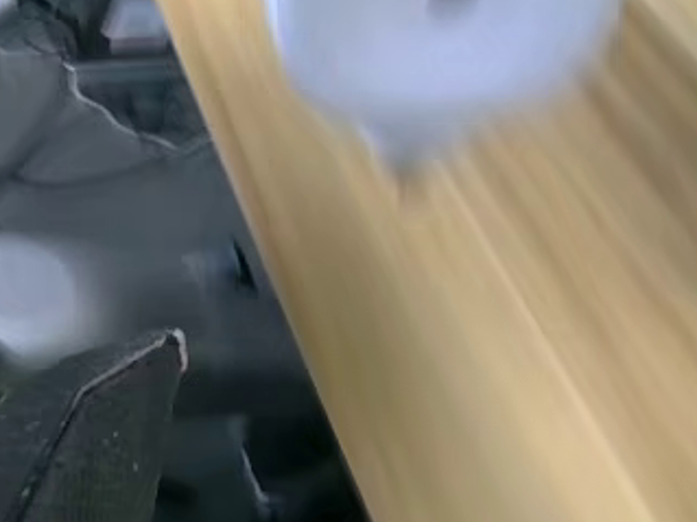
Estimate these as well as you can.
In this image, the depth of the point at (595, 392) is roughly 33.9 cm.
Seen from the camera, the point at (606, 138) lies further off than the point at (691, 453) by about 8.5 cm.
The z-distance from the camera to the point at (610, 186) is 38.9 cm.
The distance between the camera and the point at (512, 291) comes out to 37.0 cm.
